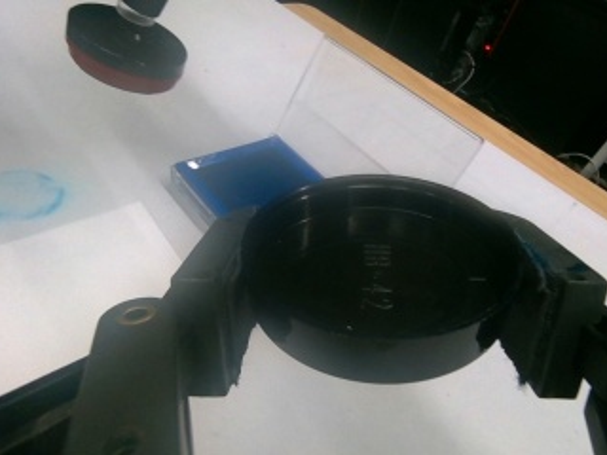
Along the viewing direction, how far away is the black round cap at pixel x=380, y=275? about 10.0cm
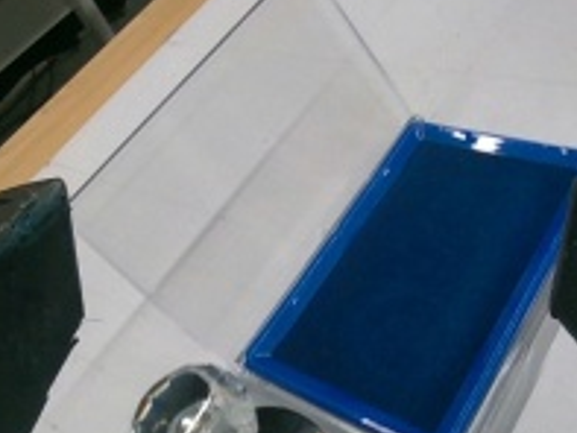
Along the viewing direction, how far away is the spot at x=367, y=92? about 27.6cm
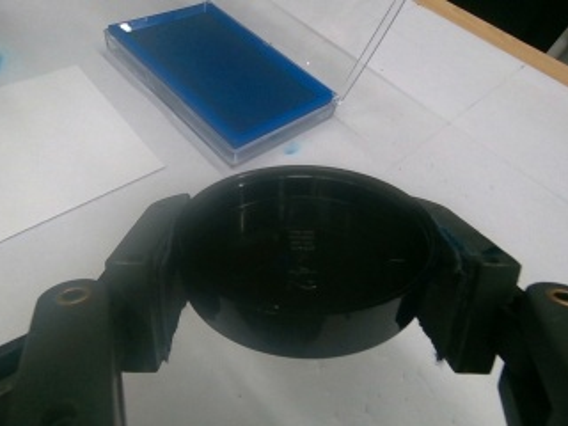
Along the viewing direction, how far away is the spot at x=457, y=210? about 22.6cm
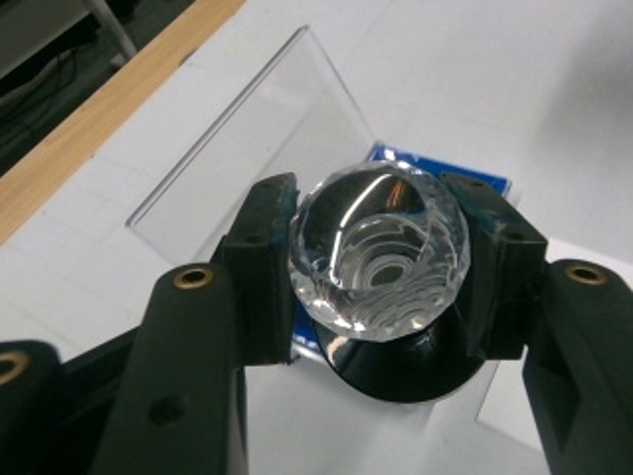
Along the viewing direction, how far away is the spot at x=26, y=165? about 40.3cm
